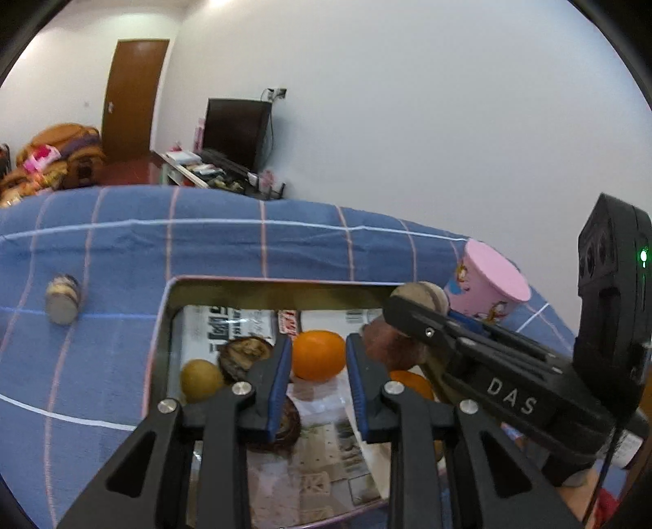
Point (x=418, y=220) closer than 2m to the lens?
yes
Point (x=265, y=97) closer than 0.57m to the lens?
no
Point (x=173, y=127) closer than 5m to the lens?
yes
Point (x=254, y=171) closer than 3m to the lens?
yes
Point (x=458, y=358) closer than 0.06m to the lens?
no
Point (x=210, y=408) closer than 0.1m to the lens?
yes
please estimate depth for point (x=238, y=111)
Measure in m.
1.27m
